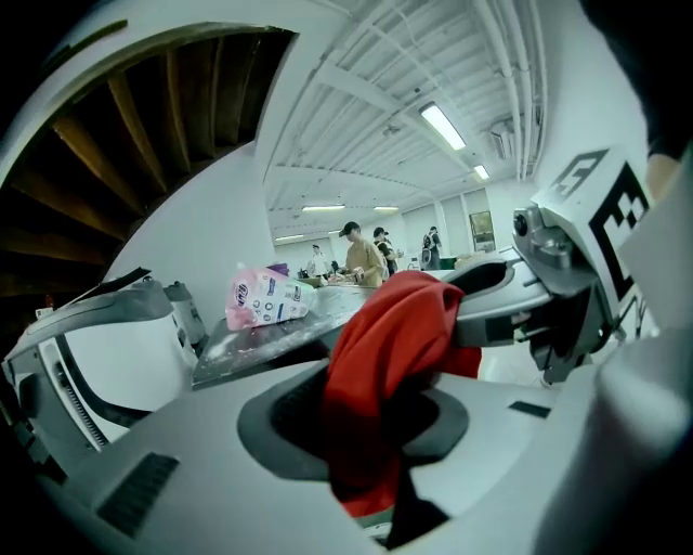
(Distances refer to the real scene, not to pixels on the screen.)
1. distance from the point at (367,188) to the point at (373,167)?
844 millimeters
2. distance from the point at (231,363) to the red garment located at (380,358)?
313 millimeters
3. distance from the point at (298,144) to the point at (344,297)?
2255 millimeters
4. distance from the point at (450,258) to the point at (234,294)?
4939 millimeters
